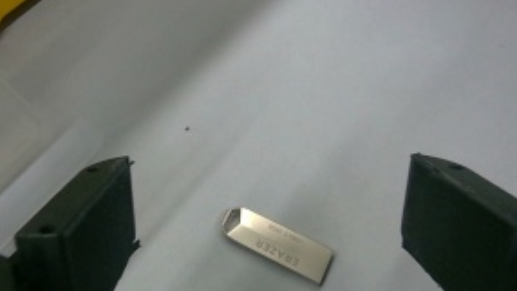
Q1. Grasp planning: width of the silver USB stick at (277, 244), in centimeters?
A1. 1.2 cm

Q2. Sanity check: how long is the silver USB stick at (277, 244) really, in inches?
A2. 1.5 in

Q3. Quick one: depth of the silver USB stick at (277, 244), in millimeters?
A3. 130 mm

